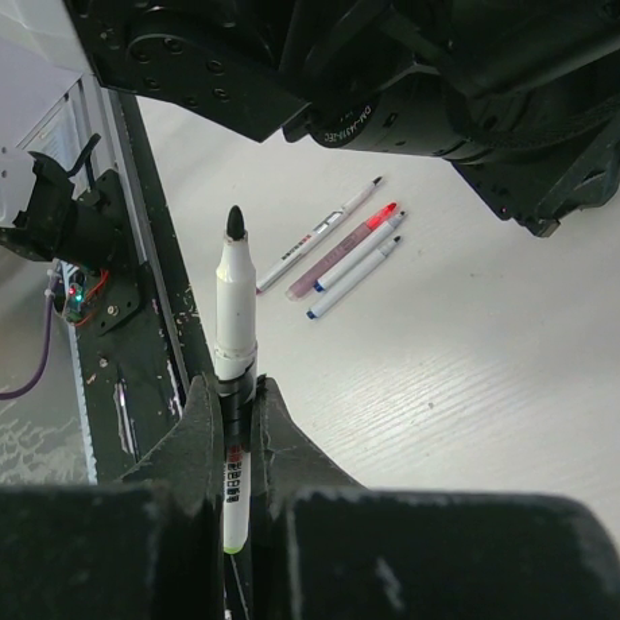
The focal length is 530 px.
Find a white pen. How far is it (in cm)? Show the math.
Position in the image: (353, 276)
Edge pixels: (309, 317), (400, 237)
Size in pixels = sqrt((400 - 309)^2 + (317 - 237)^2) = 121 px
True size: about 8.7 cm
Distance from the camera = focal length * true size / size in pixels = 530 * 8.7 / 121 = 38.1 cm
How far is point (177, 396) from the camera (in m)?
0.46
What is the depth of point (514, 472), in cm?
29.6
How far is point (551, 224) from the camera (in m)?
0.24
